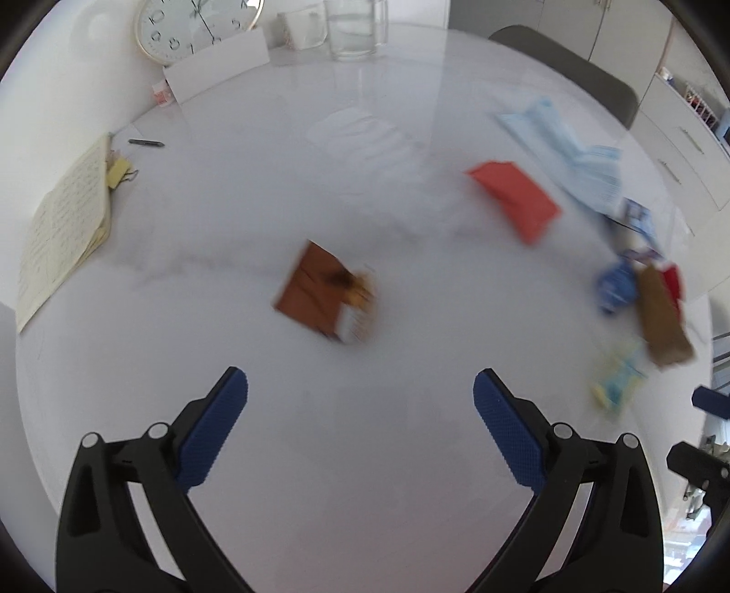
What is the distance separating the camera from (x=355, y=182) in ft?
0.75

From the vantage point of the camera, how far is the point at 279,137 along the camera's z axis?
0.26 meters

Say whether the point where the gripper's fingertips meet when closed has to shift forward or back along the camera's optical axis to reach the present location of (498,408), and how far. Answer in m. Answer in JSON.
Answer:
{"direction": "back", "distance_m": 0.048}

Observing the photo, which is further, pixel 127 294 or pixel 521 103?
pixel 521 103

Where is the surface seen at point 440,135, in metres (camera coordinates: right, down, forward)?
(0.085, -0.171, 0.254)

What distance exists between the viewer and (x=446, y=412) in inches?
6.22

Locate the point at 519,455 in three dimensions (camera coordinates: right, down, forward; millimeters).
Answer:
(48, 48, 64)

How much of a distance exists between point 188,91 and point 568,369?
0.65m

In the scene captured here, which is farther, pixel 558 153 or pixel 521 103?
pixel 521 103

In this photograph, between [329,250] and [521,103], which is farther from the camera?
[521,103]

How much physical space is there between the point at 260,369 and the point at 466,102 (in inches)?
15.09

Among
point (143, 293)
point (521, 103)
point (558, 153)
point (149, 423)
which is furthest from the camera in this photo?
point (521, 103)

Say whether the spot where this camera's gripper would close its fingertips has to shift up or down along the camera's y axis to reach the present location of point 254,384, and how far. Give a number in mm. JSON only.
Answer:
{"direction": "down", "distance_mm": 22}

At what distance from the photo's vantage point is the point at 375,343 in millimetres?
177

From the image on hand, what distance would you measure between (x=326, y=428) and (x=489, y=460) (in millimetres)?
107

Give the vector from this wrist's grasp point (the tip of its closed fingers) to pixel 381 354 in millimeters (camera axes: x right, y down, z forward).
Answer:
(13, 1, 43)

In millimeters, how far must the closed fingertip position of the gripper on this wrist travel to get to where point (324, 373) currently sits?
47

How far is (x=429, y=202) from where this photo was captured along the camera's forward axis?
0.712 feet

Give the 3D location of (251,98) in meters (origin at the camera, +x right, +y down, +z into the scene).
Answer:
(-0.158, -0.288, 0.311)

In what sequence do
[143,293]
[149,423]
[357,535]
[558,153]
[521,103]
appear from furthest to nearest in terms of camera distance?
[521,103] → [558,153] → [143,293] → [149,423] → [357,535]

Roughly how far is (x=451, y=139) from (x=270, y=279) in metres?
0.23

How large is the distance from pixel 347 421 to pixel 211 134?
1.184ft

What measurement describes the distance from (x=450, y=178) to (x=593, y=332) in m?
0.18

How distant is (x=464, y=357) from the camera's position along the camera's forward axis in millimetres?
170

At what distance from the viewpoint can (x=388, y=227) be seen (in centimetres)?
20.9

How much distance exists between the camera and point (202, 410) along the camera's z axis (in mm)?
73

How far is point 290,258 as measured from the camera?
20.2 centimetres
